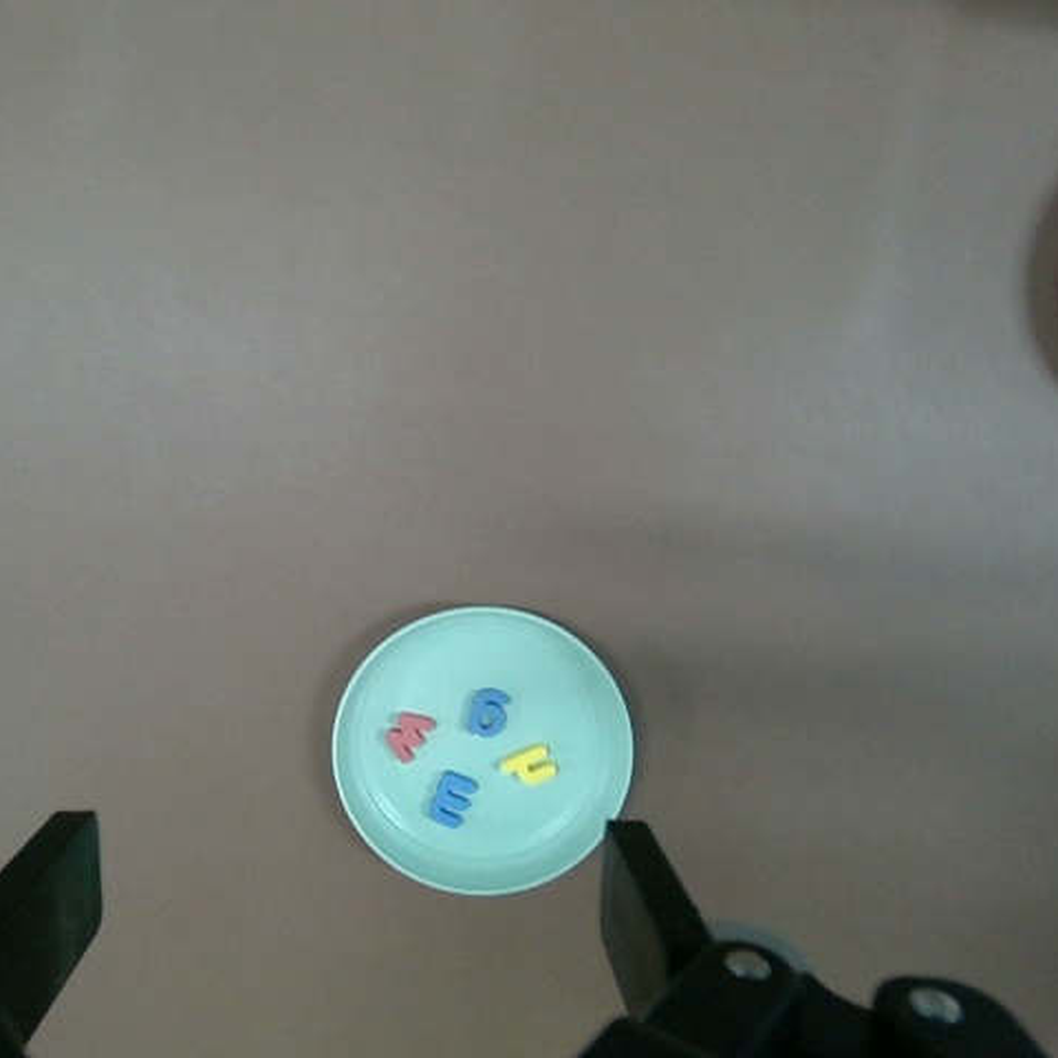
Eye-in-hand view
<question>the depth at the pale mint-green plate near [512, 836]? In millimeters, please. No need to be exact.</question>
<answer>593 millimetres</answer>
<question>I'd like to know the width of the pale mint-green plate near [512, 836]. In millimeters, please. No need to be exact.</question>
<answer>198 millimetres</answer>
